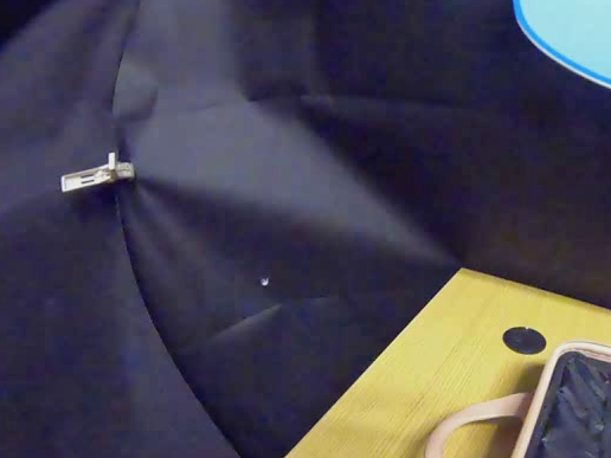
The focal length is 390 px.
Guess how far the point at (182, 436) is from the lens. -> 18.7 in.
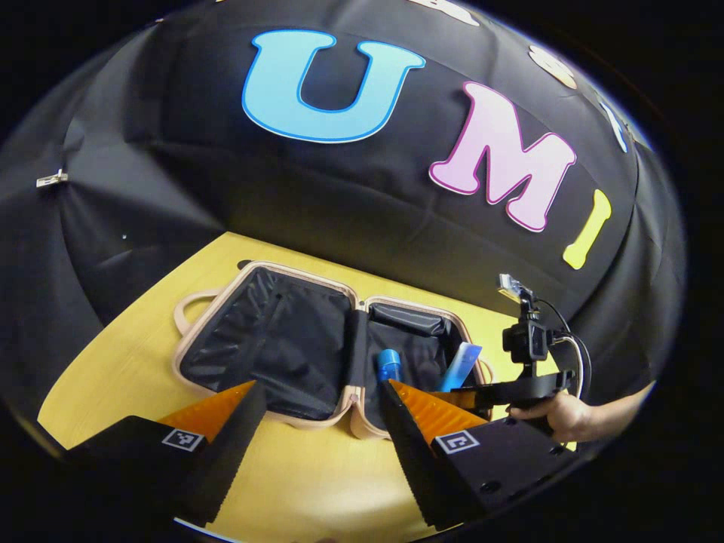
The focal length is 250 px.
Guess how far the point at (403, 296) is from the lens. -> 24.3 in.
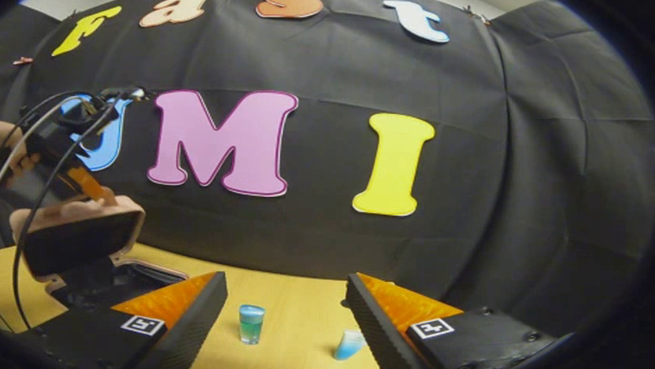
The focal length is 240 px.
Guess how far the point at (349, 190) is from the lens. -> 21.9 in.
